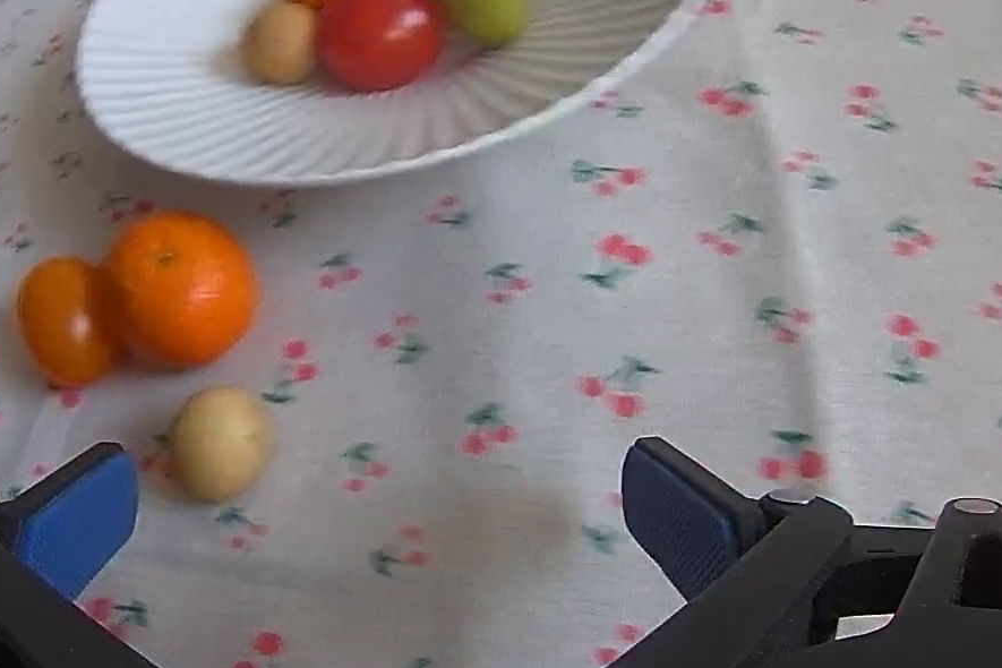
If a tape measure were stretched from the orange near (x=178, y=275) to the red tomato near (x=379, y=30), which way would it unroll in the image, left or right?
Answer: right
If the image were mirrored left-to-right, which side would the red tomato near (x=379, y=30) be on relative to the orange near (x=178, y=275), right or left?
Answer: left
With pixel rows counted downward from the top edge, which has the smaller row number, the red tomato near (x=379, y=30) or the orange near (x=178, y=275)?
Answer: the red tomato
